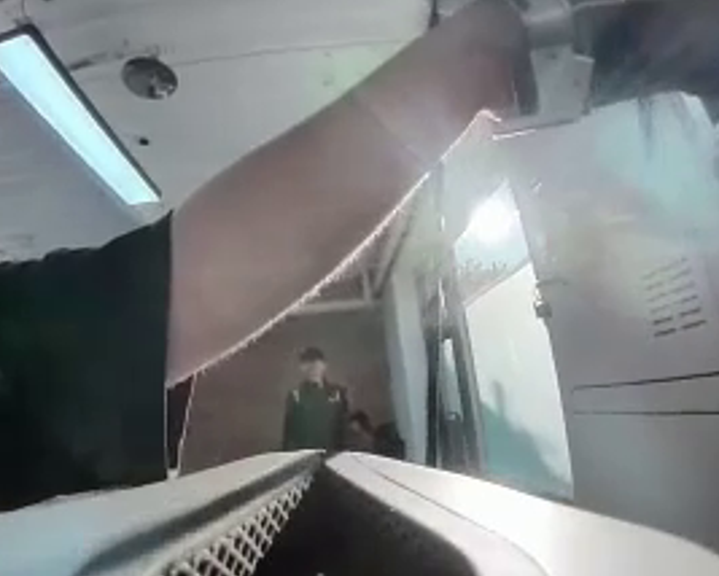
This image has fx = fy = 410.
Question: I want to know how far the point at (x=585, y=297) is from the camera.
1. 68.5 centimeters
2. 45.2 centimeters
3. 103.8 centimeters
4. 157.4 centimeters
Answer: 2

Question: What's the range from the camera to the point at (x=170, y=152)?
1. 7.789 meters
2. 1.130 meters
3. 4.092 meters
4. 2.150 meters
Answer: 4

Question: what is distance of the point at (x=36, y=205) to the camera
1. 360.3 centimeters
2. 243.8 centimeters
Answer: 2

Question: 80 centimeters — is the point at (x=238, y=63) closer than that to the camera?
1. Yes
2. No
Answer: 2

